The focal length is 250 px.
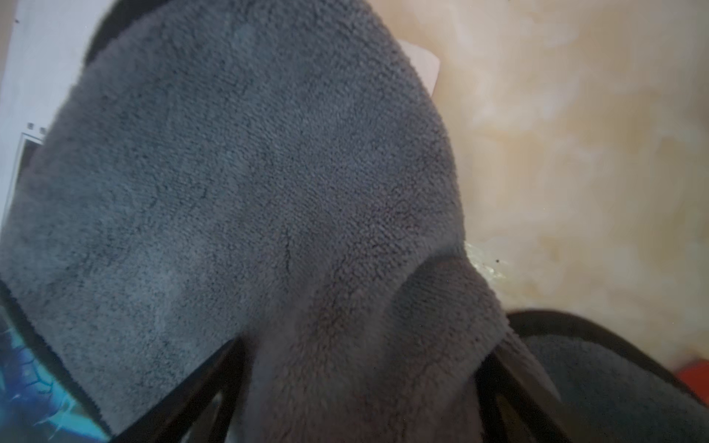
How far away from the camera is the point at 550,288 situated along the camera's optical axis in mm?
101

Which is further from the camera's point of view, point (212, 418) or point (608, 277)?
point (608, 277)

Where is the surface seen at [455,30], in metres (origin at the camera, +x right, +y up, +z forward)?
(0.041, 0.070, 0.099)

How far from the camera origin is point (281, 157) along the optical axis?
0.261 feet

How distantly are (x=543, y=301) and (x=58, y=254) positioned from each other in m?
0.183

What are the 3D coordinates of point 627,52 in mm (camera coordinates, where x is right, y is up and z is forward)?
(104, 58, 94)

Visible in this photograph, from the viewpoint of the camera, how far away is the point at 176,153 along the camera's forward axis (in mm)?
80

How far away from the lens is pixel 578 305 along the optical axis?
100mm

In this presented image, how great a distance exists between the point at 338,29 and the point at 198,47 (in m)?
0.040

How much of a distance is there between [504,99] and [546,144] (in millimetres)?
24

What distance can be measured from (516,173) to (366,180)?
64 millimetres

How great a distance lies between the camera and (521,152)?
99 millimetres

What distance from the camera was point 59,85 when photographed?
0.096m

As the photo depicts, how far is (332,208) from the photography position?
8.1 centimetres

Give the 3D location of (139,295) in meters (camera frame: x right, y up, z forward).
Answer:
(-0.081, -0.027, 0.093)

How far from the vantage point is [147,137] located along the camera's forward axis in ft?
0.254

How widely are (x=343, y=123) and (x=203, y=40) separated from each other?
0.044m

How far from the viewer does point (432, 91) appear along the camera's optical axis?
0.329 feet

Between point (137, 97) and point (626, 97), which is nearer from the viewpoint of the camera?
point (137, 97)

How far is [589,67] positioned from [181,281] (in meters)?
0.172

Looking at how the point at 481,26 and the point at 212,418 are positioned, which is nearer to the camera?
the point at 212,418
